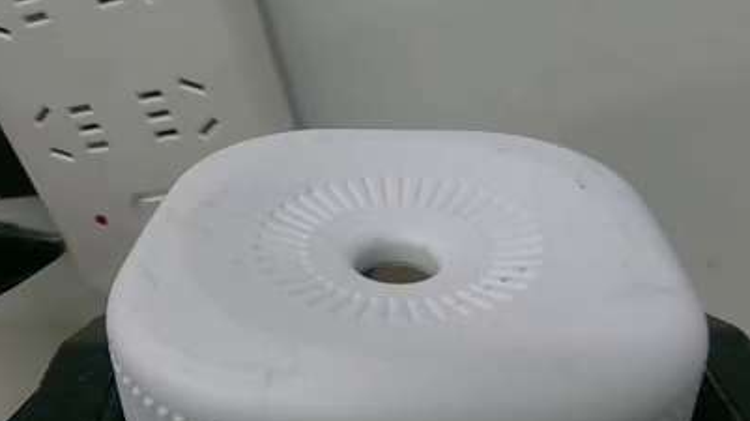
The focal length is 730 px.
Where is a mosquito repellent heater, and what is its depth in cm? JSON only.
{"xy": [406, 350], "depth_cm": 6.0}
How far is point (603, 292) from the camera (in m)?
0.07
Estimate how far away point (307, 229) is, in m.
0.08
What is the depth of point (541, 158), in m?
0.09
